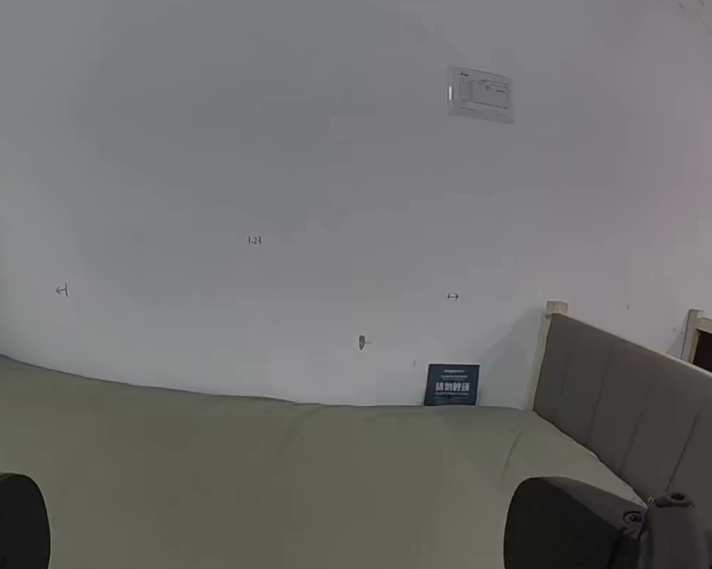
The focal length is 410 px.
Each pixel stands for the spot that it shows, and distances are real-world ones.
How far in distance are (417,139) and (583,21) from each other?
87.8cm

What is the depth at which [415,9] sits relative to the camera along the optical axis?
1.12 meters

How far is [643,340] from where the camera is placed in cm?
139.3

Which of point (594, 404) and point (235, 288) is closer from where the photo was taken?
point (594, 404)

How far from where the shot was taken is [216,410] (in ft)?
3.36

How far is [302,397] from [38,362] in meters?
0.92

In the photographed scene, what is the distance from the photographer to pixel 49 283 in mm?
1072

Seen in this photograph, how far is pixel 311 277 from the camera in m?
1.19

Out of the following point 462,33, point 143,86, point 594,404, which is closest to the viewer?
point 594,404

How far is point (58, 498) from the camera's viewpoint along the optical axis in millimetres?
523

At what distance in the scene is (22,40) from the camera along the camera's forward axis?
927 mm

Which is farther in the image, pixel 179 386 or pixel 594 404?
pixel 179 386

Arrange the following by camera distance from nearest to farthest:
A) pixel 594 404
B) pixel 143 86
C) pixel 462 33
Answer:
1. pixel 594 404
2. pixel 143 86
3. pixel 462 33

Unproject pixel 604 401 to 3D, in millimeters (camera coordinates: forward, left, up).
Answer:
(882, -622, -281)

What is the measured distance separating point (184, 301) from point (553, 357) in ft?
3.70

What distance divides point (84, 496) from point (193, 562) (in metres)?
0.25

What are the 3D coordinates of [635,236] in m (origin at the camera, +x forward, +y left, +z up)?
(1.331, -1.059, 0.172)

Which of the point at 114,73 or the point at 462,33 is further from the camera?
the point at 462,33

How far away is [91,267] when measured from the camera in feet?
3.57

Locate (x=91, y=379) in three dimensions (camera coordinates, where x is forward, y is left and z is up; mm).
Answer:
(1079, 818, -308)

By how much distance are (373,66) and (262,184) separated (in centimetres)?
49.3

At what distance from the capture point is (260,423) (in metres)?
0.98

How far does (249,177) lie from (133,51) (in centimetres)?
57.4
